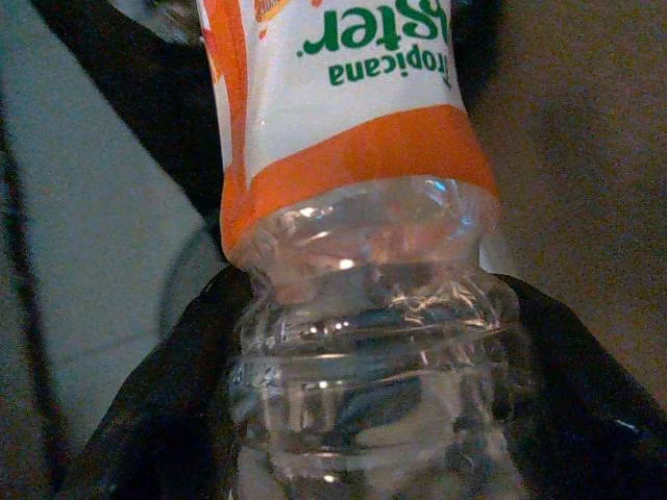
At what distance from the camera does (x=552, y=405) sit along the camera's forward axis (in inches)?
2.61

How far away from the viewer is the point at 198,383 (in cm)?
6.2

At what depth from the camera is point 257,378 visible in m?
0.068

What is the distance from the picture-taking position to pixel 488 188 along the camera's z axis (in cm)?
7.5

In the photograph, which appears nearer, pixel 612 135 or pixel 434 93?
pixel 434 93

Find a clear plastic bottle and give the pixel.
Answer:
[354,207]

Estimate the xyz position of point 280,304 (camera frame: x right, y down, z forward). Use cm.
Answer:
(-0.9, 1.0, 7.2)

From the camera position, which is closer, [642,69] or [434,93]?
[434,93]

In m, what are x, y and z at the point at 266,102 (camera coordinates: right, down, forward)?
(-0.012, -0.026, 0.077)

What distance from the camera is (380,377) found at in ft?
0.216

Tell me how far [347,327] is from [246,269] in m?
0.022

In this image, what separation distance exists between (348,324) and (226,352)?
2.1 cm

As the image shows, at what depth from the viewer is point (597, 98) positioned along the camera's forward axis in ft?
1.073

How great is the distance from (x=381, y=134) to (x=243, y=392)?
0.047 metres

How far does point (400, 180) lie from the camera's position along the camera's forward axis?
0.068m

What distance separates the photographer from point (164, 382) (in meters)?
0.063

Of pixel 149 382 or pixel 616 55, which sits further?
pixel 616 55

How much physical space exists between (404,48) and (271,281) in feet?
0.152
